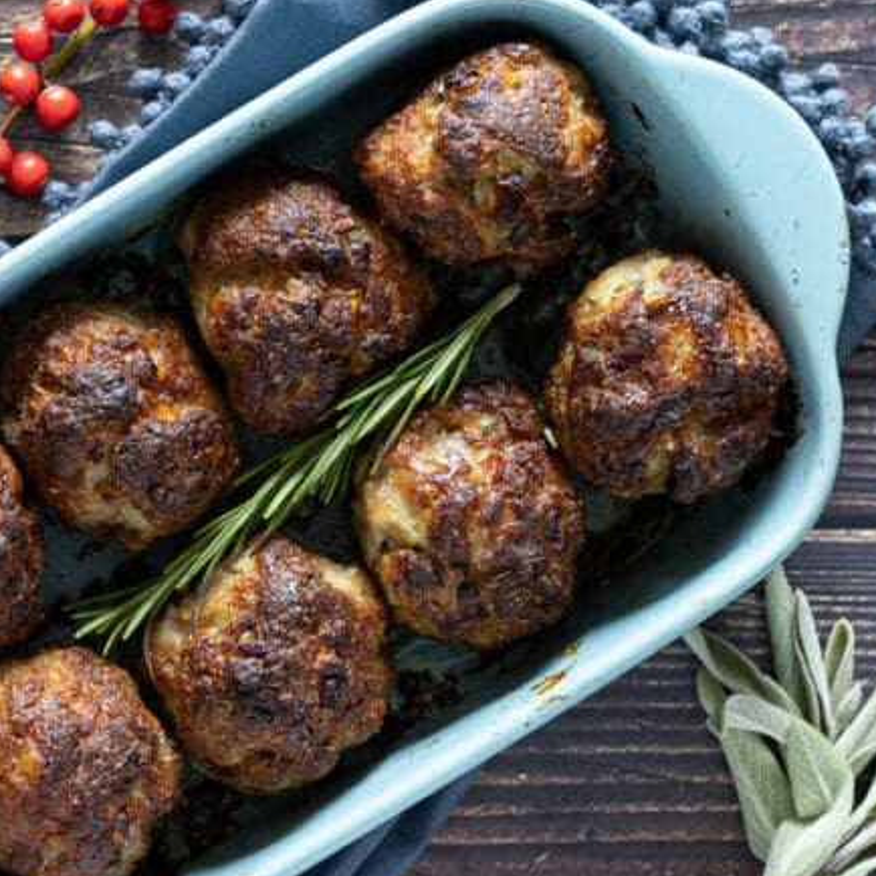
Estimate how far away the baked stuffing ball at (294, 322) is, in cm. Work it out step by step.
Edge pixels: (210, 193), (360, 379)
True size ~ 5.7 cm
Size in pixels = sqrt((360 - 210)**2 + (379 - 193)**2) = 239 px
Focal length ~ 2950 px
Distance from the camera = focal length * true size / size in pixels = 2950 * 5.7 / 239 = 70.4 cm
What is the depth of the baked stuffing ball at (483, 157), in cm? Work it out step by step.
Edge pixels: (354, 159), (612, 159)
True size ~ 6.0 cm
Size in pixels = 612 - 354 = 258 px
Distance from the camera = focal length * true size / size in pixels = 2950 * 6.0 / 258 = 68.6 cm
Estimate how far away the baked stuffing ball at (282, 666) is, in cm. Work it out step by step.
Edge pixels: (179, 744), (375, 593)
True size ~ 5.9 cm
Size in pixels = sqrt((375 - 179)**2 + (744 - 593)**2) = 247 px
Distance from the camera = focal length * true size / size in pixels = 2950 * 5.9 / 247 = 70.5 cm
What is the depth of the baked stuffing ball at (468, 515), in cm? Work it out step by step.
Edge pixels: (420, 412), (529, 636)
True size ~ 5.9 cm
Size in pixels = sqrt((529 - 420)**2 + (636 - 412)**2) = 249 px
Distance from the camera = focal length * true size / size in pixels = 2950 * 5.9 / 249 = 69.9 cm
